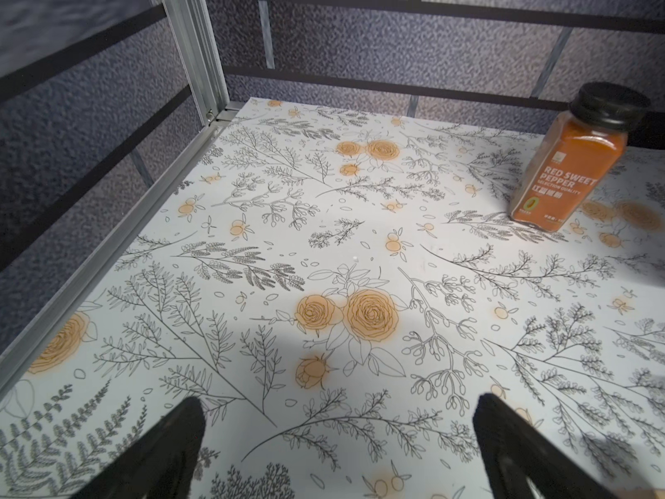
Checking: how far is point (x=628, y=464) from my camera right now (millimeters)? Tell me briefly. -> The range from the camera to point (x=628, y=464) is 153 millimeters.
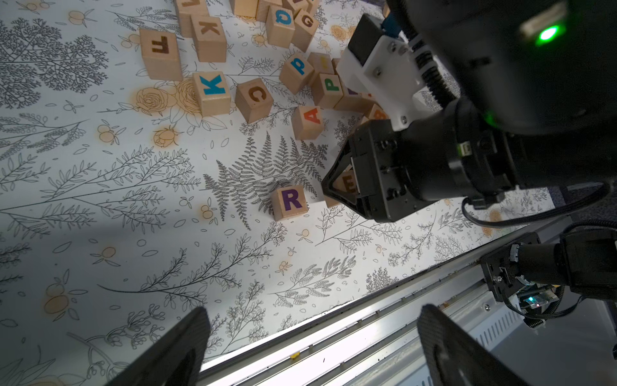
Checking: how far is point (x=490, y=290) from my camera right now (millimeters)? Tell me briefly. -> The range from the camera to point (x=490, y=290) is 361 millimeters.
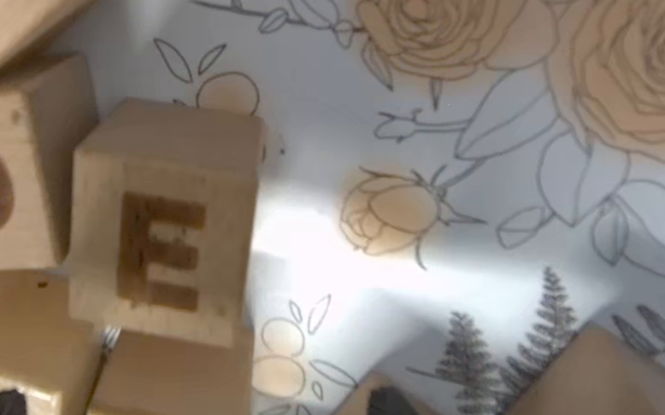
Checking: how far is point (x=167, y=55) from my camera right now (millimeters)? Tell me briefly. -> The range from the camera to point (x=167, y=55) is 107 millimeters.
